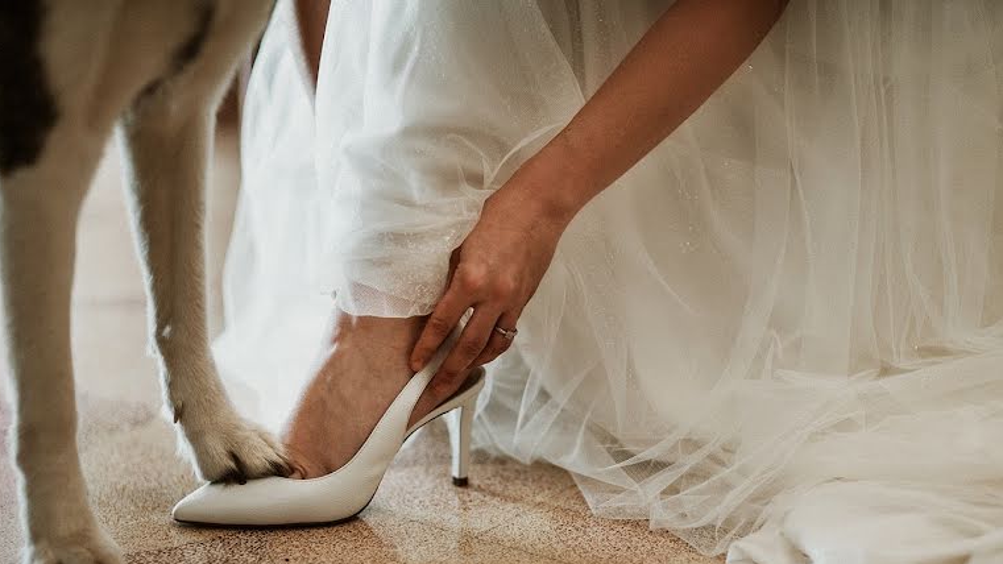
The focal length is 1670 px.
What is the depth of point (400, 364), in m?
1.162
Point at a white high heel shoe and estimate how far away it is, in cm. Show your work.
Pixel: (349, 476)
Edge pixels: (178, 521), (476, 405)
Span in pixels = √((476 - 178)² + (521 - 405)²) = 320 px
Actual span ≈ 21.5 cm
Depth = focal length × actual span / span in pixels = 1670 × 21.5 / 320 = 112.2 cm
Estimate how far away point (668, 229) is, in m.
1.258
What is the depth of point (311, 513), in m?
1.120
